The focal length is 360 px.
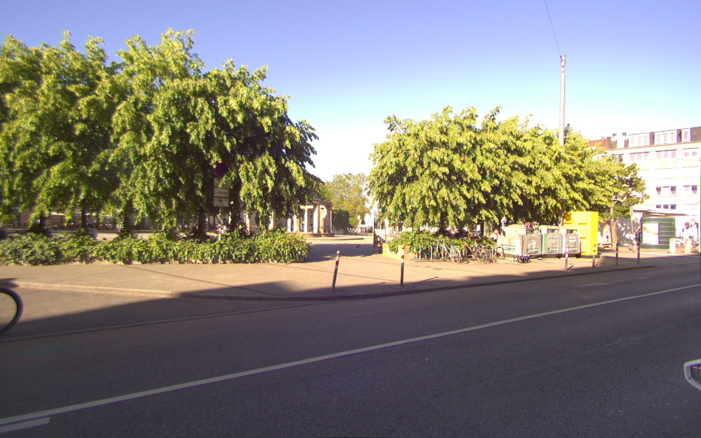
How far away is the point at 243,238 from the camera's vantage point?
13834 millimetres

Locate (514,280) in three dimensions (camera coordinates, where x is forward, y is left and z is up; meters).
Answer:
(10.88, -4.89, -1.72)

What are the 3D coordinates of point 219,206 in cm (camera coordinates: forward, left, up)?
(1385, 516, 55)

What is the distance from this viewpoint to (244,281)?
30.9ft

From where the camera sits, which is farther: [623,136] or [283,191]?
[623,136]

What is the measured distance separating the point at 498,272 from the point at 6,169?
1612cm

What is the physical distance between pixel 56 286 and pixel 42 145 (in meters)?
5.20

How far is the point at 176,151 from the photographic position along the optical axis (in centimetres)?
1251

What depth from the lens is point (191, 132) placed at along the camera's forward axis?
1171 cm

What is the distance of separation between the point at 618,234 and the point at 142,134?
42.8m

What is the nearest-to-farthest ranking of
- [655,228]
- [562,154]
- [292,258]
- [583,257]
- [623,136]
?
[292,258], [583,257], [562,154], [655,228], [623,136]

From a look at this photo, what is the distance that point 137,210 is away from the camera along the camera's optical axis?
477 inches

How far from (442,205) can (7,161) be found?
51.4ft

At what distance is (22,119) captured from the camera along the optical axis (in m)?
10.4

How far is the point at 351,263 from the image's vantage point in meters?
13.5

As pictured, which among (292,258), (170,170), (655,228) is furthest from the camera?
(655,228)

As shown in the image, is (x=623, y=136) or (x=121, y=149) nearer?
(x=121, y=149)

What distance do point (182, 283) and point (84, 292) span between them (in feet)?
6.64

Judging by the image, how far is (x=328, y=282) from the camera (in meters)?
9.35

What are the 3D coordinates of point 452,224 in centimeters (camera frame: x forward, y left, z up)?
(1691, -469, -14)

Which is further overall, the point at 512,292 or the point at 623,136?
the point at 623,136

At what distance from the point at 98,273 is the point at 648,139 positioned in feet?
286

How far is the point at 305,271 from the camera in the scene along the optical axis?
11.4 meters
